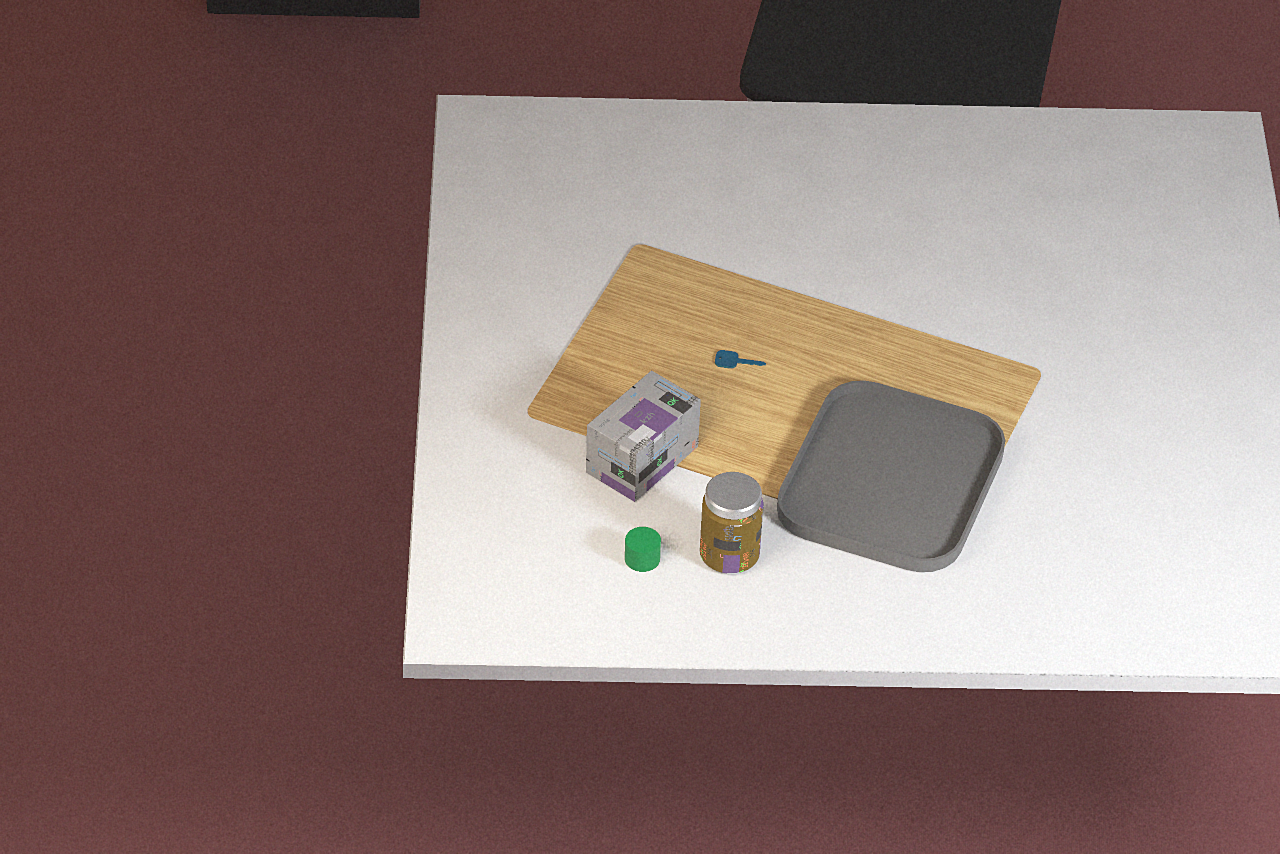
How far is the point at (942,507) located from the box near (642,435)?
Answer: Roughly 0.35 m
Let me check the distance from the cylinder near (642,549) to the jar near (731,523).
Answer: Roughly 0.11 m
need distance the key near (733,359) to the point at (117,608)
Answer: Roughly 1.32 m
